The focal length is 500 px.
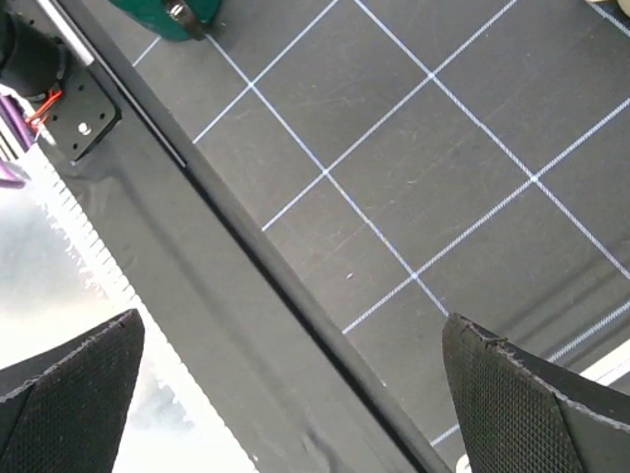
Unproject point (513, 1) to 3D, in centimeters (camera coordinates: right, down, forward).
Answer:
(14.5, -17.1, 37.0)

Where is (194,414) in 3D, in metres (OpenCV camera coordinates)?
(-0.103, 0.152, 0.411)

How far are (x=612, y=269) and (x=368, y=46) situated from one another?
0.799 ft

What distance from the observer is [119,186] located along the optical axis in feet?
1.499

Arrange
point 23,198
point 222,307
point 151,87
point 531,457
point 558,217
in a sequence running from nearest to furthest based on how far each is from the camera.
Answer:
point 531,457 < point 558,217 < point 222,307 < point 151,87 < point 23,198

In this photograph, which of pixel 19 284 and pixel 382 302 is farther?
pixel 19 284

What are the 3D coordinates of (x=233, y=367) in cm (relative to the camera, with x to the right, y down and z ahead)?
(-6.8, 11.0, 40.5)

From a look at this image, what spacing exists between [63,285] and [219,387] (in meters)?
0.190

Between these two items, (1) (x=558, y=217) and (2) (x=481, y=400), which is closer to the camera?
(2) (x=481, y=400)

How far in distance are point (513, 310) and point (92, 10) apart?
475 mm

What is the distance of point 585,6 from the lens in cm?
35.6

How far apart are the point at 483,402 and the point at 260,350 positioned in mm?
302

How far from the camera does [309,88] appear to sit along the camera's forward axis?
16.23 inches

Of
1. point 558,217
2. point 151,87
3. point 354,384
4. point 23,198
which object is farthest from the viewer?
point 23,198

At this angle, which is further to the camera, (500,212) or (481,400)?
(500,212)

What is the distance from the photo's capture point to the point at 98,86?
0.467 metres

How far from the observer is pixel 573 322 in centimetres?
33.8

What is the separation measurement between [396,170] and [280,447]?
0.237 metres

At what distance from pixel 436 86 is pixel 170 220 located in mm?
248

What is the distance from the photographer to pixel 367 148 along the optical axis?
0.393m

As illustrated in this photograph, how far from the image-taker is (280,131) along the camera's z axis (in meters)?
0.416

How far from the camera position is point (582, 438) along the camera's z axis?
0.076m

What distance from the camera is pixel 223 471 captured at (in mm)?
399
